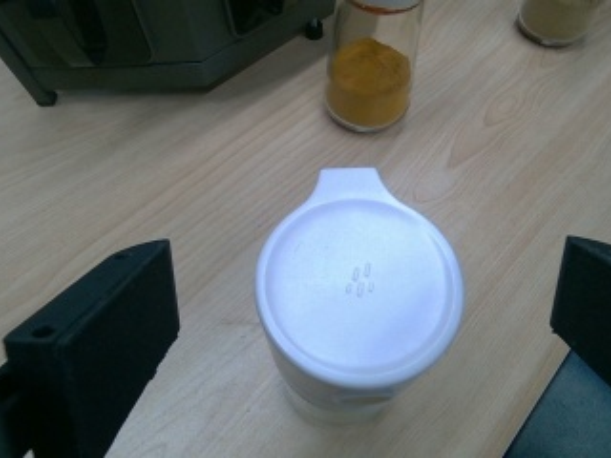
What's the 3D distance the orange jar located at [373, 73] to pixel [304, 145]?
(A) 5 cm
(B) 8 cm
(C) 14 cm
B

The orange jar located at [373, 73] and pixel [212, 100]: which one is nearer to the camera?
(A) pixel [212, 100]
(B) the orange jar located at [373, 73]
B

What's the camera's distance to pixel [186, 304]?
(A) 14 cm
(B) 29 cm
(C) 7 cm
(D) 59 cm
B

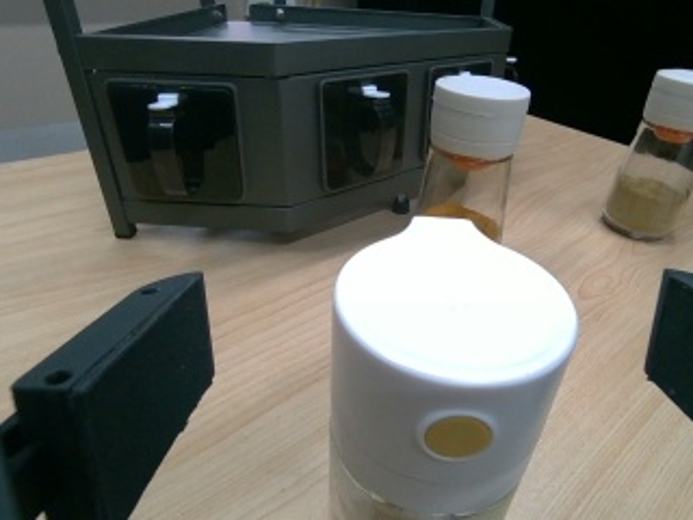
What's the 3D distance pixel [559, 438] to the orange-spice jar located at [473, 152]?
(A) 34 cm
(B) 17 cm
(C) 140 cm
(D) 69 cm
B

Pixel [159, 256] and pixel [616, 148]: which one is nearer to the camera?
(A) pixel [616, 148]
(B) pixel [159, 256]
B

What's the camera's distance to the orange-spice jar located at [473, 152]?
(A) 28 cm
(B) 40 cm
A

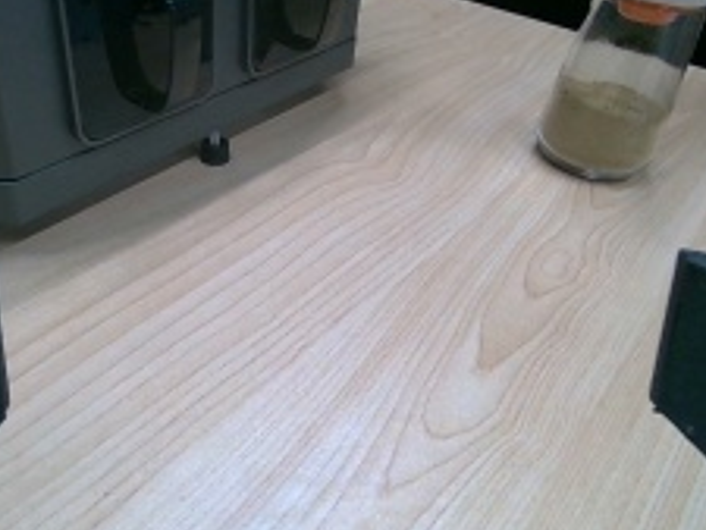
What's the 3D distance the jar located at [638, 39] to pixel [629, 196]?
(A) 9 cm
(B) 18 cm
A

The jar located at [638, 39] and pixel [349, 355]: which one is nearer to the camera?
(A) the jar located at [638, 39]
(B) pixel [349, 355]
B

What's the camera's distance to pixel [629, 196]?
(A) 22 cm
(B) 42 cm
B

